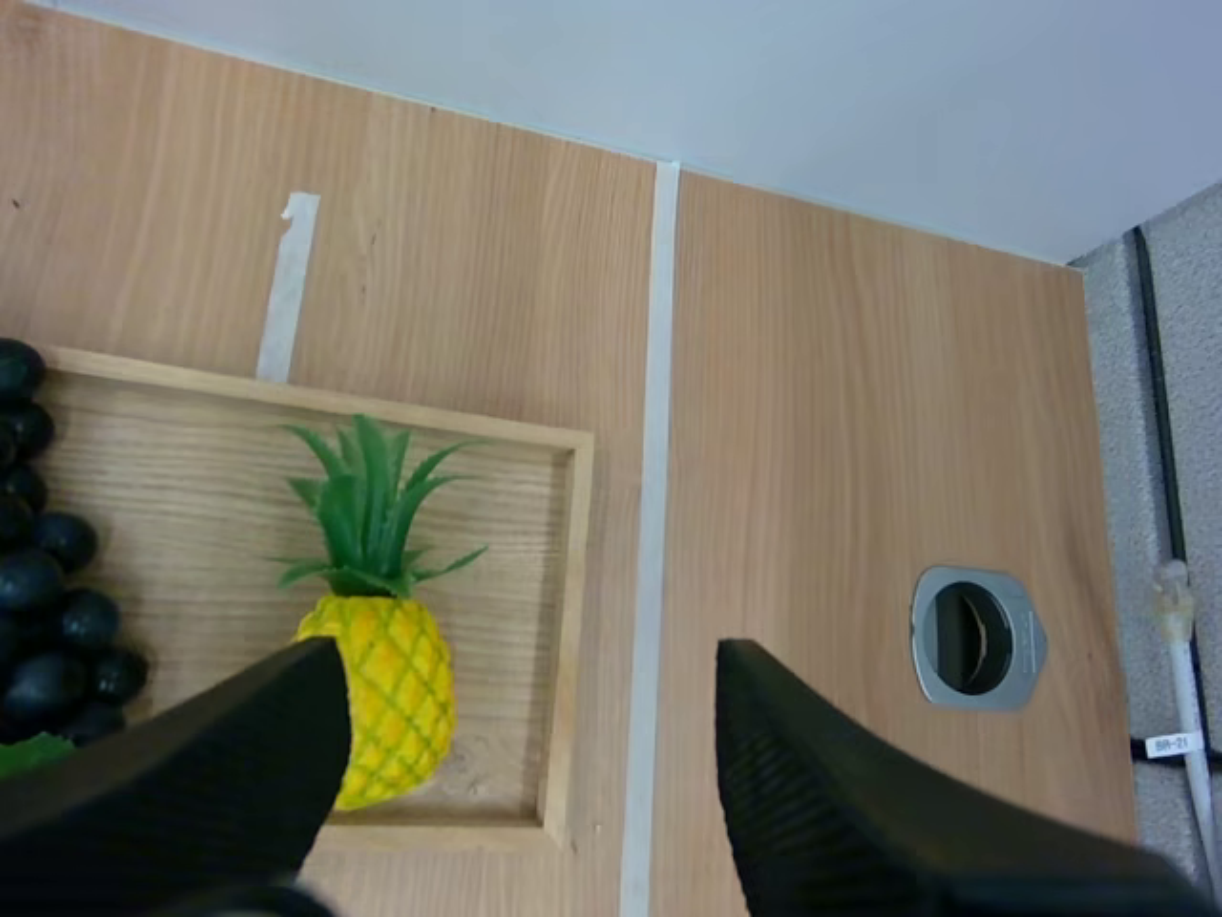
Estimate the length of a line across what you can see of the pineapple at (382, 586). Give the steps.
True size ~ 11.5 cm
Opposite edges: (371, 805), (390, 438)
Size in pixels = sqrt((390 - 371)**2 + (805 - 438)**2) = 367 px
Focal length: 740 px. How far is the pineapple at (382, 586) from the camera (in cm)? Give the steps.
Distance from the camera = focal length * true size / size in pixels = 740 * 11.5 / 367 = 23.2 cm
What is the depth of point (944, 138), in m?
0.342
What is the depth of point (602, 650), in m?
0.312
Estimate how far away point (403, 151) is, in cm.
33.2
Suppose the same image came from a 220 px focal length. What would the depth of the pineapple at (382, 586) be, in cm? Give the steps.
Distance from the camera = focal length * true size / size in pixels = 220 * 11.5 / 367 = 6.9 cm
